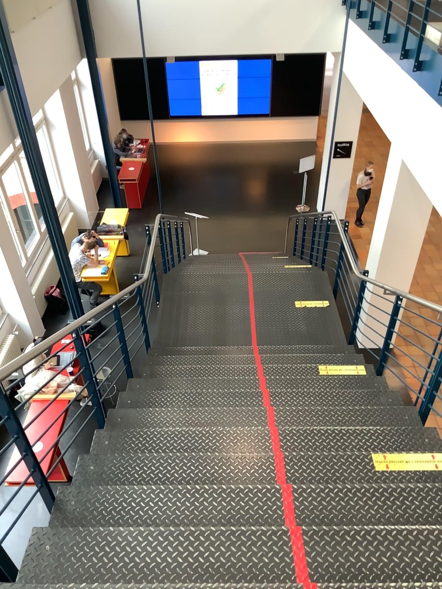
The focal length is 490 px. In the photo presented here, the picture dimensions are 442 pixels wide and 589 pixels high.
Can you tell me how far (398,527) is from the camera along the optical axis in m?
2.11

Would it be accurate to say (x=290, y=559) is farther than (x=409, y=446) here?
No

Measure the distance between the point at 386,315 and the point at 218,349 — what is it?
1643mm

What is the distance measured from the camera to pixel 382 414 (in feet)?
11.0

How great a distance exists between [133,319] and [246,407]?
148 centimetres

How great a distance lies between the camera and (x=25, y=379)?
2070mm

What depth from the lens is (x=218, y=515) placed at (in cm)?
221

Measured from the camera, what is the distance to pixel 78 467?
2.65 meters

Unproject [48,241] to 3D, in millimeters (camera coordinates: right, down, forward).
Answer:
(-985, -268, 2797)

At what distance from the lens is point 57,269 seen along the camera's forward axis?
9.34 feet

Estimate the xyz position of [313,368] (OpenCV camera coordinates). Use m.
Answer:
(0.82, 0.70, 4.27)

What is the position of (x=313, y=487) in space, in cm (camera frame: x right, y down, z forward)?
(46, 98, 240)

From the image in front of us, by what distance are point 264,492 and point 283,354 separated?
228 centimetres

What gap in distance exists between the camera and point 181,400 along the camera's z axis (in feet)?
11.7

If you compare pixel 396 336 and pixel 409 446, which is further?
pixel 396 336

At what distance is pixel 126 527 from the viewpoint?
2.15m

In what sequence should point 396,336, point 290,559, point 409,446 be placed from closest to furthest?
1. point 290,559
2. point 409,446
3. point 396,336

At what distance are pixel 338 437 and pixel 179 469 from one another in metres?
1.01

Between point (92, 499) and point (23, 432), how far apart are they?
1.71ft

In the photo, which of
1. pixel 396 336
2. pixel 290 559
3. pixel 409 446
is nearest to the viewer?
pixel 290 559

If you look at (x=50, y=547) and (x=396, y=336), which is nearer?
(x=50, y=547)

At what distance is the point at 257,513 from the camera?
222 cm

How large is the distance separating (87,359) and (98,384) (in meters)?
0.28
